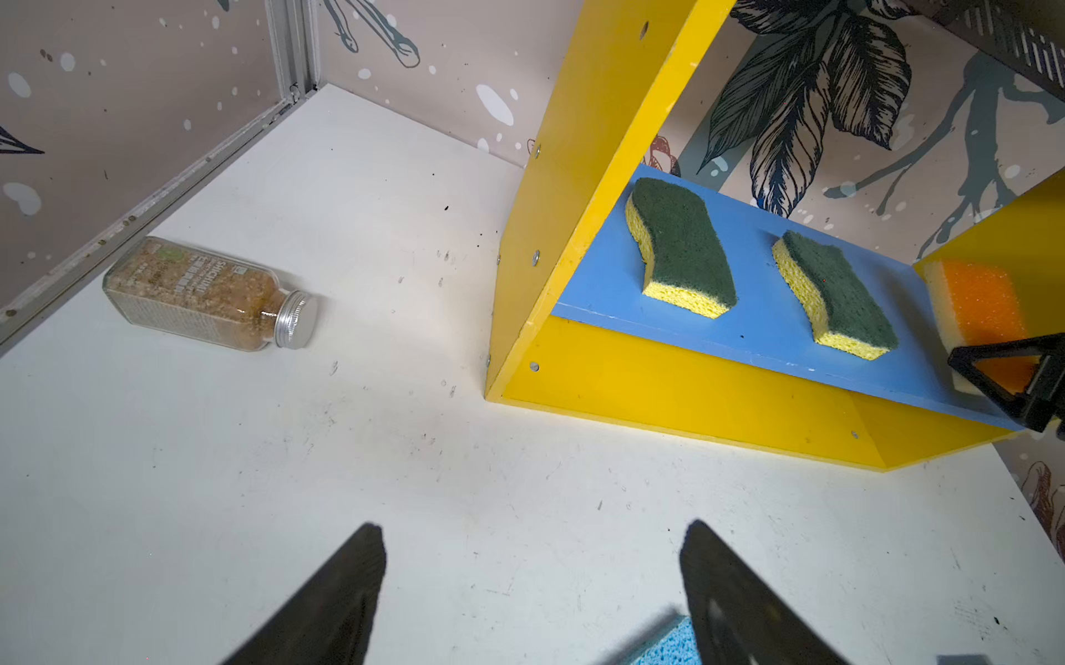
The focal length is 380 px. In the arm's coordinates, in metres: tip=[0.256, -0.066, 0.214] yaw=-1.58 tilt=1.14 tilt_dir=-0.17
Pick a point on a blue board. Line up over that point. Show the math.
Blue board: at (760, 333)
Where the gripper would land: (422, 595)
Error right in the picture ≈ 0.214 m
Error up in the picture ≈ 0.152 m
Picture right, in the arm's axes = (cos(yaw), sin(yaw)) = (cos(-1.58), sin(-1.58)) = (-0.009, -1.000)
Picture up, in the arm's axes = (-sin(yaw), cos(yaw)) = (1.000, -0.009)
Move = error right * picture right + error up * picture up = 0.214 * (-0.009, -1.000) + 0.152 * (1.000, -0.009) = (0.150, -0.215) m
Goal = tip + move = (0.256, -0.066) + (0.150, -0.215) = (0.406, -0.281) m
Distance to move = sqrt(0.150^2 + (-0.215)^2) = 0.262 m
Already lined up (within 0.02 m)? 0.262 >= 0.02, so no
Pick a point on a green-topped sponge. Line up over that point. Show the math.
Green-topped sponge: at (685, 275)
Where the gripper would land: (422, 595)
Error right in the picture ≈ 0.131 m
Error up in the picture ≈ 0.165 m
Picture right, in the arm's axes = (cos(yaw), sin(yaw)) = (cos(-1.58), sin(-1.58)) = (-0.009, -1.000)
Picture up, in the arm's axes = (-sin(yaw), cos(yaw)) = (1.000, -0.009)
Move = error right * picture right + error up * picture up = 0.131 * (-0.009, -1.000) + 0.165 * (1.000, -0.009) = (0.164, -0.132) m
Goal = tip + move = (0.256, -0.066) + (0.164, -0.132) = (0.420, -0.198) m
Distance to move = sqrt(0.164^2 + (-0.132)^2) = 0.211 m
Already lined up (within 0.02 m)? 0.211 >= 0.02, so no
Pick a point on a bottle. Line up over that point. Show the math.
Bottle: at (179, 289)
Where the gripper would land: (422, 595)
Error right in the picture ≈ -0.194 m
Error up in the picture ≈ 0.156 m
Picture right, in the arm's axes = (cos(yaw), sin(yaw)) = (cos(-1.58), sin(-1.58)) = (-0.009, -1.000)
Picture up, in the arm's axes = (-sin(yaw), cos(yaw)) = (1.000, -0.009)
Move = error right * picture right + error up * picture up = -0.194 * (-0.009, -1.000) + 0.156 * (1.000, -0.009) = (0.158, 0.193) m
Goal = tip + move = (0.256, -0.066) + (0.158, 0.193) = (0.414, 0.127) m
Distance to move = sqrt(0.158^2 + 0.193^2) = 0.249 m
Already lined up (within 0.02 m)? 0.249 >= 0.02, so no
